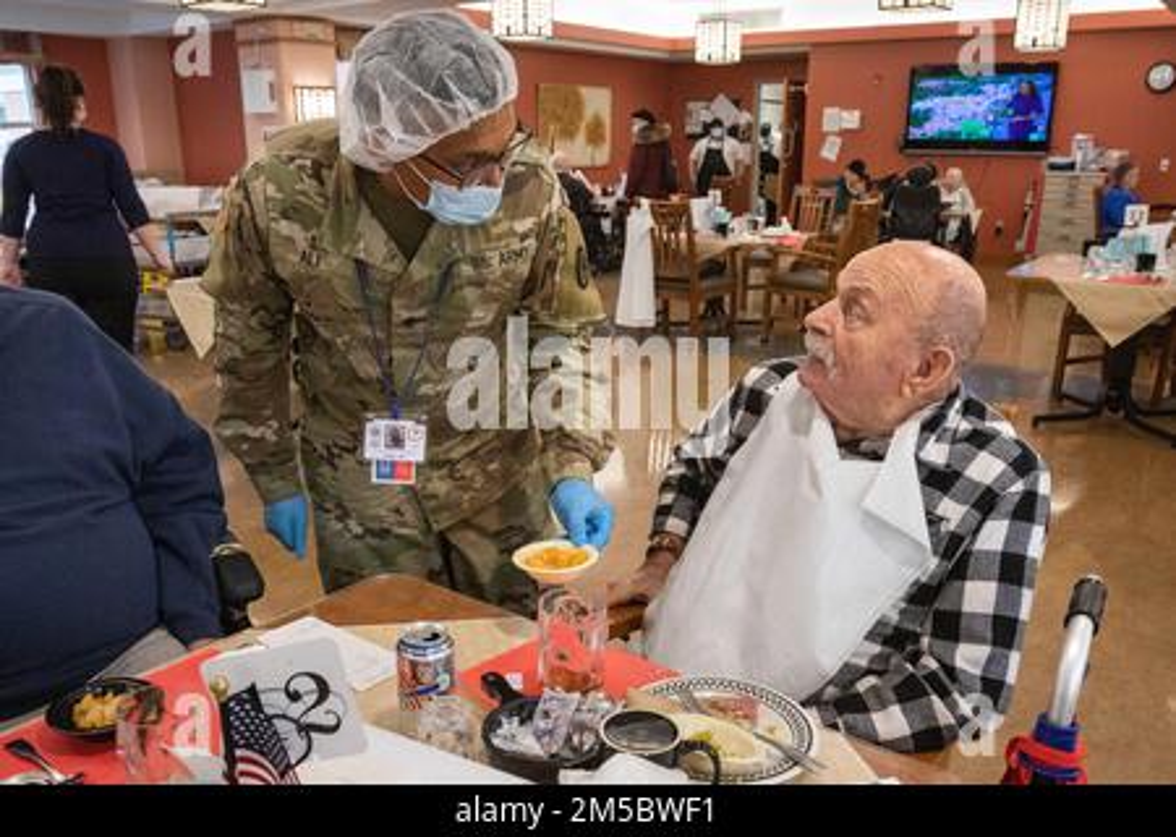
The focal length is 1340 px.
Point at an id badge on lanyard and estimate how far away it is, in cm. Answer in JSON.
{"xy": [390, 427], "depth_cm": 224.4}
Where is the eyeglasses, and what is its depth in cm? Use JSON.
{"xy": [487, 166], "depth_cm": 214.6}
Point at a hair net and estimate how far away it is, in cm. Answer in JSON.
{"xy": [419, 85], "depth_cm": 209.9}
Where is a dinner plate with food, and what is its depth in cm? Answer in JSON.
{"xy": [735, 725], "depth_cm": 169.8}
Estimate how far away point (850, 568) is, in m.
1.980
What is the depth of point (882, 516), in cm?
196.1
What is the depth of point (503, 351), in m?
2.344
